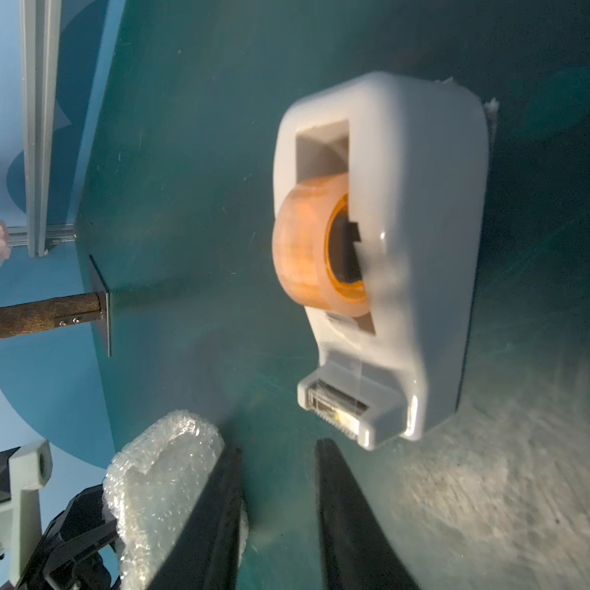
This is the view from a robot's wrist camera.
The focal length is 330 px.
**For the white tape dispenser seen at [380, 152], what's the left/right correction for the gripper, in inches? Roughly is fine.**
1 inch to the right

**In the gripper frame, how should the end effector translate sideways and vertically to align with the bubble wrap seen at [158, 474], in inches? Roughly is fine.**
3 inches to the left, then 6 inches down

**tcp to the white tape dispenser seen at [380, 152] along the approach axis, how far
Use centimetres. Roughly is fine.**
3 centimetres

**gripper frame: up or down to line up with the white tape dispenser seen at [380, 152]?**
up

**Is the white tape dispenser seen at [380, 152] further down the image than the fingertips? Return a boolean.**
false

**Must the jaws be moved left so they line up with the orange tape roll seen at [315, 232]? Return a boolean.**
false

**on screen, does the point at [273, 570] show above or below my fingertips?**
below

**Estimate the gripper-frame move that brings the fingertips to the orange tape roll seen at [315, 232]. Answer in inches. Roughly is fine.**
1 inch to the right, 2 inches up, 1 inch forward

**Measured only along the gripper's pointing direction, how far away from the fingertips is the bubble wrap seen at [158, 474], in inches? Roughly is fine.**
4 inches

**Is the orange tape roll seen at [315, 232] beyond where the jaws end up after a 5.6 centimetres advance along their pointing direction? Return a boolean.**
false

